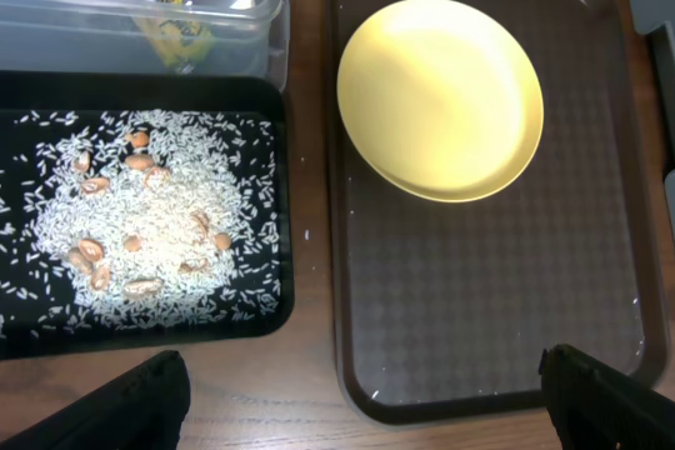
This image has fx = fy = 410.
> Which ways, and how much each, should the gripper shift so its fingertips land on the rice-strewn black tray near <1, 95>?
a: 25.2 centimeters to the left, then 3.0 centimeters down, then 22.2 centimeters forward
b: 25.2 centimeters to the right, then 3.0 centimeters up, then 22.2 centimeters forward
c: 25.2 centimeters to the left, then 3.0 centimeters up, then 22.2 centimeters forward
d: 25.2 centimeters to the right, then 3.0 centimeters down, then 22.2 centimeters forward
c
